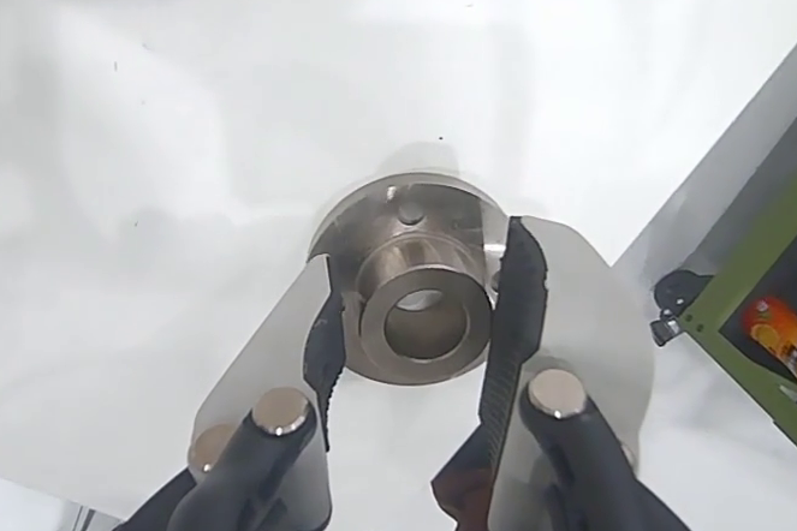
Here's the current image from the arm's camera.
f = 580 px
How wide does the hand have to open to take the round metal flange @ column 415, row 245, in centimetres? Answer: 3.6 centimetres
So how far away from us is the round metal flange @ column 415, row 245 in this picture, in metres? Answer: 0.124 metres
